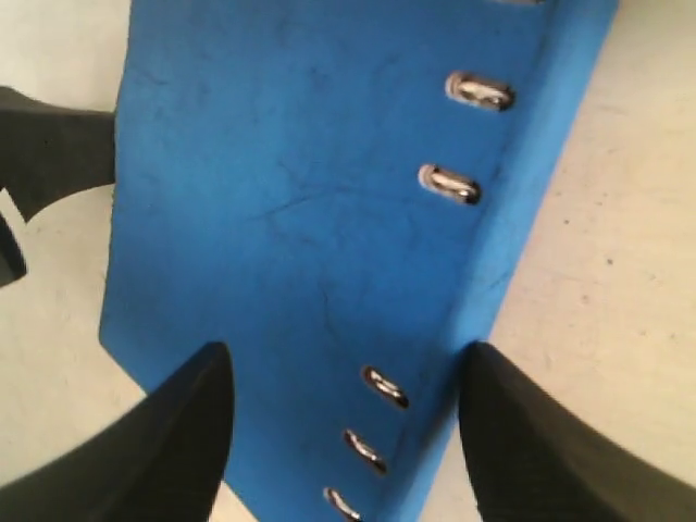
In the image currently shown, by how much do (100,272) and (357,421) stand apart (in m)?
0.179

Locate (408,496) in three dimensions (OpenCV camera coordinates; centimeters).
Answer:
(1.4, 6.0, 12.6)

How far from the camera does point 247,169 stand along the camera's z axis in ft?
0.468

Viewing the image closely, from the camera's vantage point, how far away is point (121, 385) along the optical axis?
258mm

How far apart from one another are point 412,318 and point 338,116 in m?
0.048

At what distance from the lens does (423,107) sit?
0.349 feet

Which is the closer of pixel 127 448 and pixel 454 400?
pixel 127 448

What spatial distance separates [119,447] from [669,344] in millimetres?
104

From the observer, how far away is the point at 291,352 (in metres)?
0.140

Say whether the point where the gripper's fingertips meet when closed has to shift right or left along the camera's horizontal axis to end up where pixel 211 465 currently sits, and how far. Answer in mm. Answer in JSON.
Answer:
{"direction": "left", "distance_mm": 25}

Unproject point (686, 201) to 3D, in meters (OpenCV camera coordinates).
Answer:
(0.067, -0.008, 0.106)

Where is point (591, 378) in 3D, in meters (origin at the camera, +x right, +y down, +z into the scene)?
(0.055, 0.031, 0.121)

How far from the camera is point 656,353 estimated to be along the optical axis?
112mm

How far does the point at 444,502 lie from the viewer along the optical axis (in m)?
0.149

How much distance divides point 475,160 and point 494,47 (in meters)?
0.020

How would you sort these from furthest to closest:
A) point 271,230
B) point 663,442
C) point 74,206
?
point 74,206 → point 271,230 → point 663,442

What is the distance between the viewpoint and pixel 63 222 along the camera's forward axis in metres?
0.277

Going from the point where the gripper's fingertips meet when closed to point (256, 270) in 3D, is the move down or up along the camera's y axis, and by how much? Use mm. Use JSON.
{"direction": "up", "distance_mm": 24}

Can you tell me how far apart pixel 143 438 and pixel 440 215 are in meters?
0.066

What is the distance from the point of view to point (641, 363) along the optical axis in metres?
0.114

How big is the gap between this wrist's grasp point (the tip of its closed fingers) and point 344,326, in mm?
13

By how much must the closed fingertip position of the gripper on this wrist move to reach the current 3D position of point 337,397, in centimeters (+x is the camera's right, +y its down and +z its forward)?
(-0.2, 0.7, 1.2)

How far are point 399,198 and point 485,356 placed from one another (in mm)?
37

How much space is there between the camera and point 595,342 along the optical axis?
0.120 meters

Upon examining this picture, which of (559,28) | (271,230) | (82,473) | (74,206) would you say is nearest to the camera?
(82,473)

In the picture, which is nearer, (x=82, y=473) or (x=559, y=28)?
(x=82, y=473)
